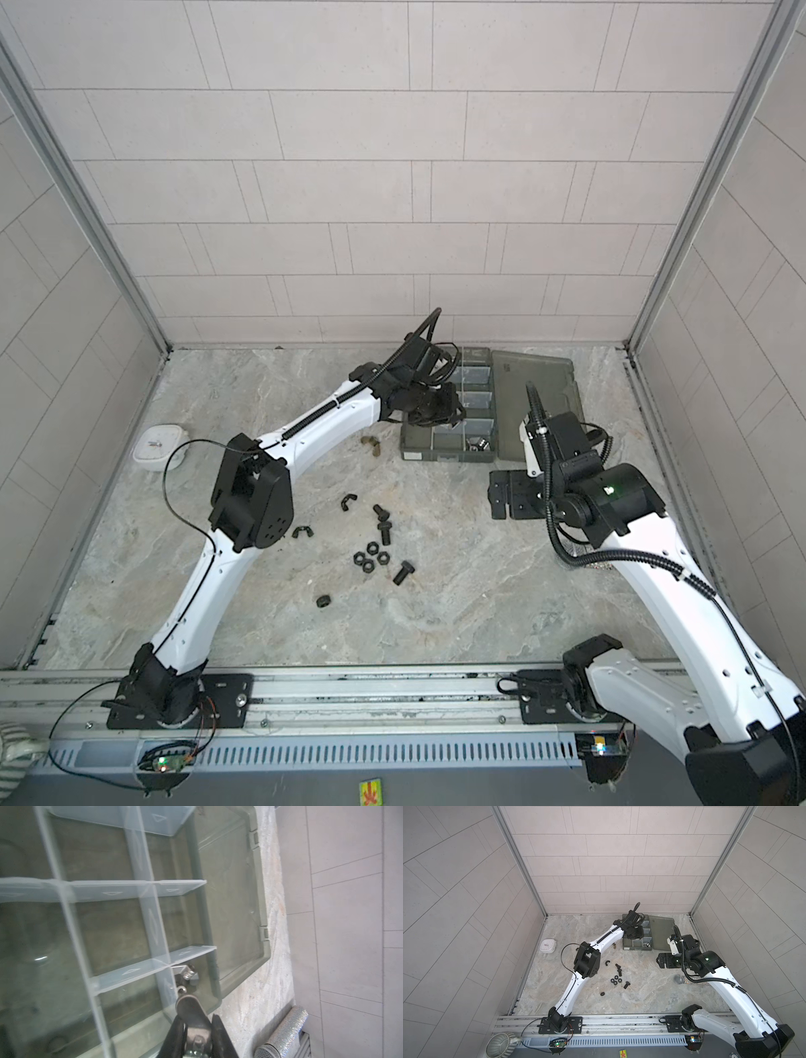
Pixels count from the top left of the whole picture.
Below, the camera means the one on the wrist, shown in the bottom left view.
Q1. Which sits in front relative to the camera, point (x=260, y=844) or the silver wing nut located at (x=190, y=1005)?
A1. The silver wing nut located at (x=190, y=1005) is nearer the lens.

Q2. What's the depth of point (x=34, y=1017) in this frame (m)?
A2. Around 0.122m.

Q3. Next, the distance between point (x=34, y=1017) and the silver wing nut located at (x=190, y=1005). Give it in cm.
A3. Approximately 14.4cm.

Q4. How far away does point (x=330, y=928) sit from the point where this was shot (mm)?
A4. Its depth is about 398mm.

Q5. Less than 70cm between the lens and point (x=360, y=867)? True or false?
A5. True.

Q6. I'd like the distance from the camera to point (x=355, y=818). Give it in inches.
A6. Maybe 12.5in.

